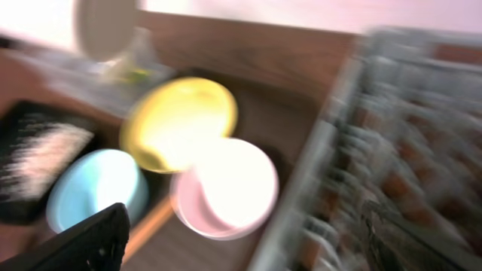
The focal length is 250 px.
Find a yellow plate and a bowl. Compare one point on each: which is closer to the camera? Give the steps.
Yellow plate: at (184, 115), depth ≈ 42.7 cm
Bowl: at (224, 190), depth ≈ 32.3 cm
Comparison: 32.3 < 42.7
Closer to the camera: bowl
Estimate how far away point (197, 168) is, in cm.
32.1
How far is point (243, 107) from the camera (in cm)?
40.6
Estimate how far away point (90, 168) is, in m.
0.355
